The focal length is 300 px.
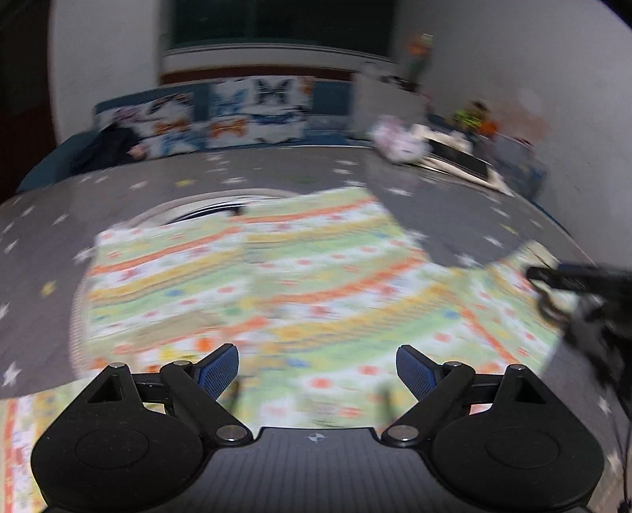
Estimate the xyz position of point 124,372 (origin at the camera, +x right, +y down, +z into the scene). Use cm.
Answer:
(-6.7, 3.3, 8.2)

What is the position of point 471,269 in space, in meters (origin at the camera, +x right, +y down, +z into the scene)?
(0.157, -0.008, 0.273)

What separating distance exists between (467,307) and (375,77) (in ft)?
6.74

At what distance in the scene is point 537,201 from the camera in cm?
133.6

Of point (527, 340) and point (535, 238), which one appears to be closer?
point (527, 340)

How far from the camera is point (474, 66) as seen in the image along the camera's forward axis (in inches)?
56.73

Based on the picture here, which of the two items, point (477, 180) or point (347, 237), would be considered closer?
point (347, 237)

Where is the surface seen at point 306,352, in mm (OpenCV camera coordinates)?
(-8, 51, 193)

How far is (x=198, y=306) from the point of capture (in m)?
0.22

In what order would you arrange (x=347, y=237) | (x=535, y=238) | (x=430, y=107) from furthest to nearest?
(x=430, y=107)
(x=535, y=238)
(x=347, y=237)

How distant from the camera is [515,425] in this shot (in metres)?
0.05

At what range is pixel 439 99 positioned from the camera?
6.127ft

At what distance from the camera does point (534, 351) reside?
0.673 ft

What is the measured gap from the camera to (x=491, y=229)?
0.37m

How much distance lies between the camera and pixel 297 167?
447mm

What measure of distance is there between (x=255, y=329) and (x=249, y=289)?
4.3cm

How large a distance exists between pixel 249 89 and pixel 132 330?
168.0 cm

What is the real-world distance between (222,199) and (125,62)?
5.915ft

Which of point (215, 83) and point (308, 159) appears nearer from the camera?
point (308, 159)

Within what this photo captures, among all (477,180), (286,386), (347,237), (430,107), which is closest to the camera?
(286,386)

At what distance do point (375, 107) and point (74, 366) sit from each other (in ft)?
6.48

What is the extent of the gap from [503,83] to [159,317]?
212.9cm

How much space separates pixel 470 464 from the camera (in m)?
0.04
